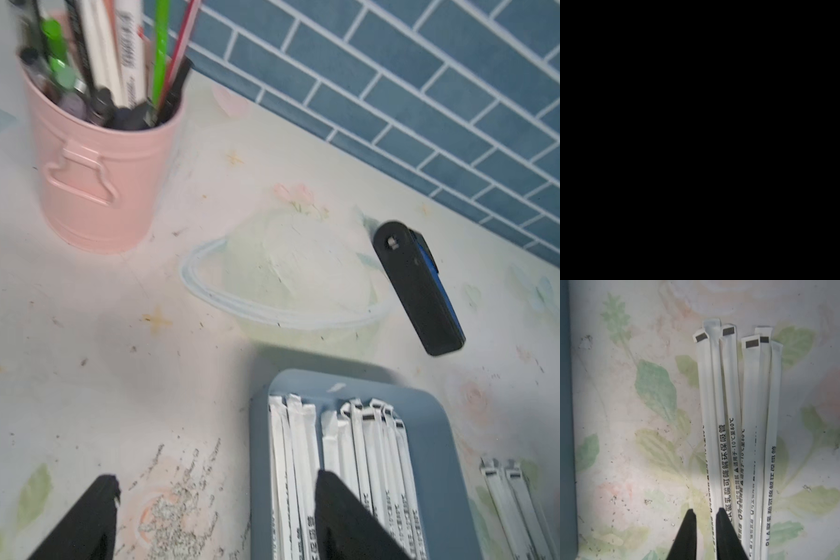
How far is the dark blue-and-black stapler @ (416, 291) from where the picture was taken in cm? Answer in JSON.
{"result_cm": 41.4}
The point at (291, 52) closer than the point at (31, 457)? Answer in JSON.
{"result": false}
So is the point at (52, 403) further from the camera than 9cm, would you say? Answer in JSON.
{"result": true}
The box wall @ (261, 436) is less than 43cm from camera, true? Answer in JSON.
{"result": true}
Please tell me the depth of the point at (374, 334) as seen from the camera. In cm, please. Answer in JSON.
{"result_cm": 37.6}
